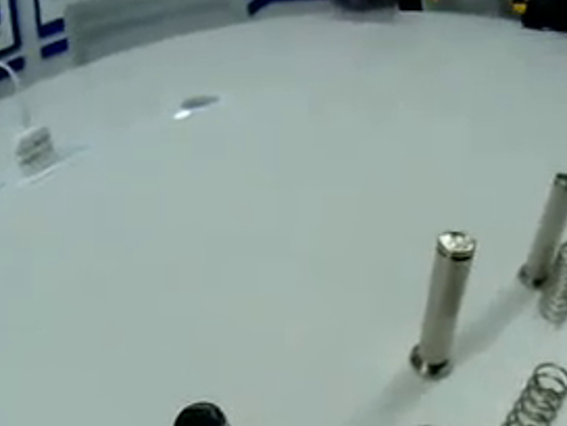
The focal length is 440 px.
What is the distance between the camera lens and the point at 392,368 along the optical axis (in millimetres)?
155

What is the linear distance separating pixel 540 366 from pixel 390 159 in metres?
0.195

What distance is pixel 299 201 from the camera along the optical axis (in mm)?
263

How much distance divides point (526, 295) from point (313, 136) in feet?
0.688

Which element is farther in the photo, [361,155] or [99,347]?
[361,155]

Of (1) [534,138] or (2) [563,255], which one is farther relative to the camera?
(1) [534,138]

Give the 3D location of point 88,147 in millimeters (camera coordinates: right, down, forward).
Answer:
(-187, -72, 394)

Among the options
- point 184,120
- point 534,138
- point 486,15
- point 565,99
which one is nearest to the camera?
point 534,138

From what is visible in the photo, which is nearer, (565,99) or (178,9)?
(565,99)

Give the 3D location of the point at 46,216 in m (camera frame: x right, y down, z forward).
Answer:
(-0.173, -0.010, 0.292)

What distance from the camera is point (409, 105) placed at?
0.409m

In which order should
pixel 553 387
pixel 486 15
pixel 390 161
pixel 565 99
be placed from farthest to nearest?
pixel 486 15 > pixel 565 99 > pixel 390 161 > pixel 553 387

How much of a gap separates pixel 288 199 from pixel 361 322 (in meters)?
0.108

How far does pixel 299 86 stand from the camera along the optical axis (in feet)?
1.545

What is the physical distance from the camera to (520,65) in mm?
630

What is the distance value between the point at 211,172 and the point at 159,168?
4.7 centimetres

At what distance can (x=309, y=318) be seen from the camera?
0.596ft

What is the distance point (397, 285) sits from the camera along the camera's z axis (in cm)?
19.5

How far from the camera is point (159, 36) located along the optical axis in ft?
3.159

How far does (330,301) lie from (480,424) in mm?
83

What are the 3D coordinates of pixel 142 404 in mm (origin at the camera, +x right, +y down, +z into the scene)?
(-57, 68, 154)

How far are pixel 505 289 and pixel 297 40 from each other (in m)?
0.649

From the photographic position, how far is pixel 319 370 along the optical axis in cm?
15.8
